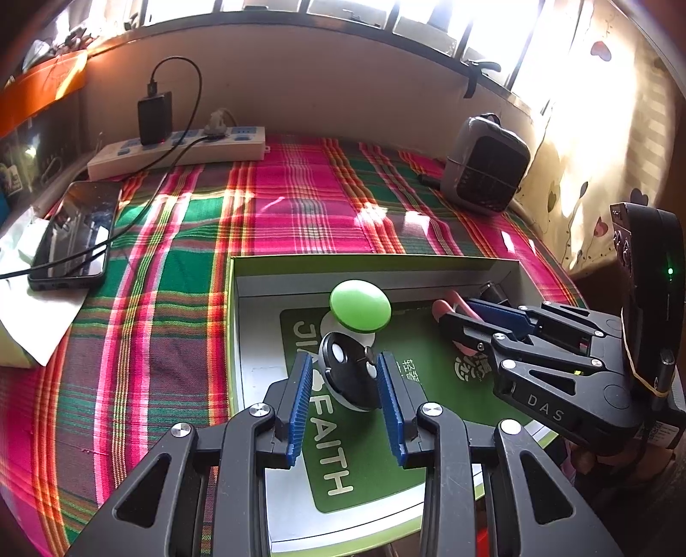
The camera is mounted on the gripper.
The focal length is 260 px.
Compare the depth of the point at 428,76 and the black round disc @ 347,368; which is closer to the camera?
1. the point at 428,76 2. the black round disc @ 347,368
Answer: 2.
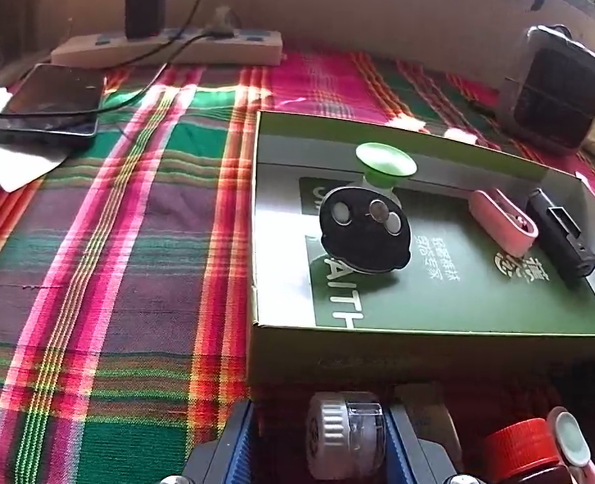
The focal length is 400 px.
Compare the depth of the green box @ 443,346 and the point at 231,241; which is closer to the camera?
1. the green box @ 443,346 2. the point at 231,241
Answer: 1.
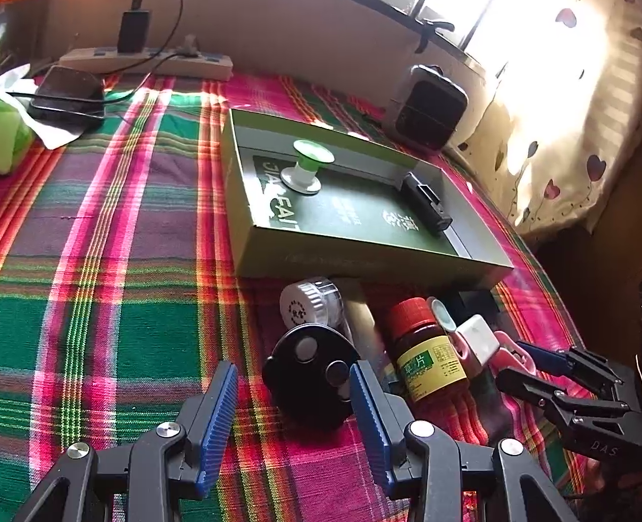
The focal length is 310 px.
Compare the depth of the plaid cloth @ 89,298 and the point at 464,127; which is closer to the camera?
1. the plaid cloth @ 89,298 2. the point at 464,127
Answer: 1.
